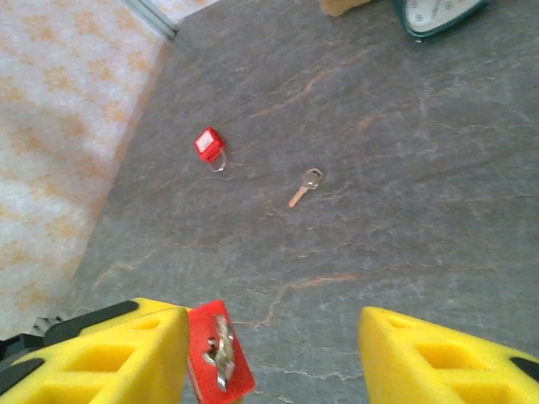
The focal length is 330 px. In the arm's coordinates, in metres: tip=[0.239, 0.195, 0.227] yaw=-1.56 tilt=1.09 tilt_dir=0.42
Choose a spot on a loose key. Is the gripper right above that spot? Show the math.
Loose key: pixel (306, 185)
Going straight down, the gripper lands at: (444, 355)
Error right in the picture ≈ -0.105 m
Error up in the picture ≈ 0.180 m
Picture right, in the arm's axes = (cos(yaw), sin(yaw)) = (cos(-1.56), sin(-1.56)) = (0.011, -1.000)
Picture up, in the arm's axes = (-sin(yaw), cos(yaw)) = (1.000, 0.011)
Move = error right × picture right + error up × picture up = -0.105 × (0.011, -1.000) + 0.180 × (1.000, 0.011) = (0.179, 0.107) m
Target = tip + move = (0.239, 0.195) + (0.179, 0.107) = (0.418, 0.302) m
Length of the move = √(0.179² + 0.107²) = 0.209 m
Lined up (within 0.02 m)? 0.209 ≥ 0.02, so no
